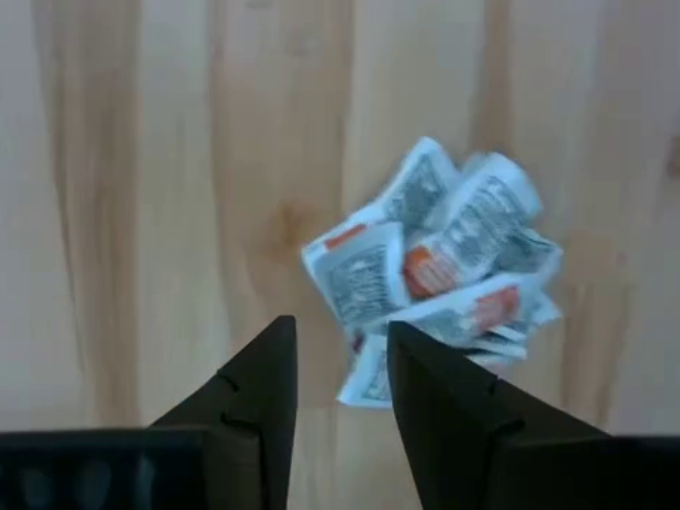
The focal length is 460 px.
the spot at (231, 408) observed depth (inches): 2.5
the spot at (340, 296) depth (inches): 6.2
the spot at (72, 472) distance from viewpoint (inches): 1.3
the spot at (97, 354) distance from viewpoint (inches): 5.8
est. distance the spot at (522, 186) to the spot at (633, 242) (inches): 3.7
